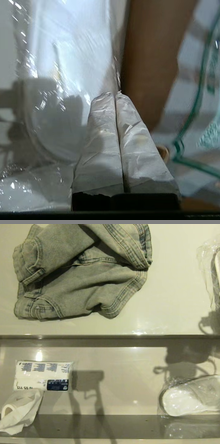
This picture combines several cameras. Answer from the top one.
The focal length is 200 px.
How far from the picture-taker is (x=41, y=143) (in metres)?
0.224

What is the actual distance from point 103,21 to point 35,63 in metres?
0.104

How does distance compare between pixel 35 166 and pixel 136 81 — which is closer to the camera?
pixel 136 81

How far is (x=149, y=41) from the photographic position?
260mm

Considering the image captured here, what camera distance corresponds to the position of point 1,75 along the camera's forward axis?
0.784ft

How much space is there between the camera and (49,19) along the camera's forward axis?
0.218 metres

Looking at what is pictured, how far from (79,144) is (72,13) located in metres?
0.156

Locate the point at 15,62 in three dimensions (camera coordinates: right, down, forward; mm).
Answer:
(-121, -60, 242)

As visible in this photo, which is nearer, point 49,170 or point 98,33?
point 98,33

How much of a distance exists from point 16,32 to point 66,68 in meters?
0.084

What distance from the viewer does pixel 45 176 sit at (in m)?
0.446

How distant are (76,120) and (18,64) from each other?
0.346 ft

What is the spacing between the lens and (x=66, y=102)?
0.736 feet

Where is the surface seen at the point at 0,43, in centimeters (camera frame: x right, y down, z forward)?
(-13.7, -8.3, 23.5)

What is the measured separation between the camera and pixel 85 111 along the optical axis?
0.234 meters

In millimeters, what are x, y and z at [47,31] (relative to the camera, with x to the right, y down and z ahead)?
(-71, -88, 218)

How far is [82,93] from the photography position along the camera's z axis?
230 mm

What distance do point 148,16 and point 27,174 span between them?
0.404 m

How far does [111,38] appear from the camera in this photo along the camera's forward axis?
25.7 centimetres

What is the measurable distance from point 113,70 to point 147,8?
0.294ft
